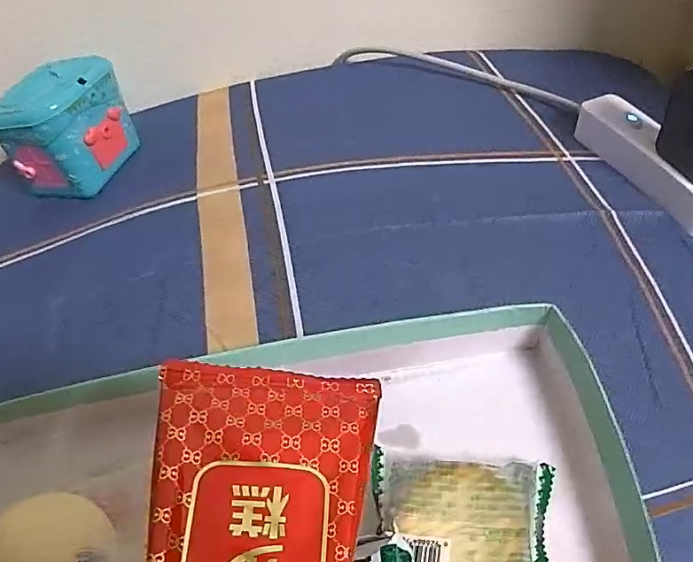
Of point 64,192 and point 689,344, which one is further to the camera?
point 64,192

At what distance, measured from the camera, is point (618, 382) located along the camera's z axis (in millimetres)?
236

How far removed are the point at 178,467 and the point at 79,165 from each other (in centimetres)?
29.0

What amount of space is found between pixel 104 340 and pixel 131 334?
0.052 feet

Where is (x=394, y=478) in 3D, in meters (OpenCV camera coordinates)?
(0.019, 0.072, 0.193)

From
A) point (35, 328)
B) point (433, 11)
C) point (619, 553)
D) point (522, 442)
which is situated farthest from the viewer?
point (433, 11)

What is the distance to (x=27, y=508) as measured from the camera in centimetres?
17.0

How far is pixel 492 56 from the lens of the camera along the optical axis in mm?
455

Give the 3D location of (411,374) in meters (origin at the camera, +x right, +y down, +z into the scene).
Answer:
(0.029, 0.041, 0.241)

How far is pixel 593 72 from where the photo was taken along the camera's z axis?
448 millimetres

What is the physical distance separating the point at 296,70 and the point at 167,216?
20.2 cm

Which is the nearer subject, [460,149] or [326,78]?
[460,149]

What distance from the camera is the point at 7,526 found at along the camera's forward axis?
0.162m

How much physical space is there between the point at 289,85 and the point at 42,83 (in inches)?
7.57

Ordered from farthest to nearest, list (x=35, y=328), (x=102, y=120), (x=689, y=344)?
(x=102, y=120) > (x=35, y=328) > (x=689, y=344)

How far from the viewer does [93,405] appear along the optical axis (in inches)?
8.70

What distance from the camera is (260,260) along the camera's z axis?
291 mm

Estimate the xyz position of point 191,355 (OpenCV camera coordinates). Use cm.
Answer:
(-7.5, 3.5, 25.5)

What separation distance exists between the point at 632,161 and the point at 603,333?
5.85 inches

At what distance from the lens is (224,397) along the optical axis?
0.132 meters

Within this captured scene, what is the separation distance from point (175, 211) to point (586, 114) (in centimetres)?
28.5

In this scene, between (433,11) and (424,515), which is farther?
(433,11)

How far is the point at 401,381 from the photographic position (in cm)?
23.9
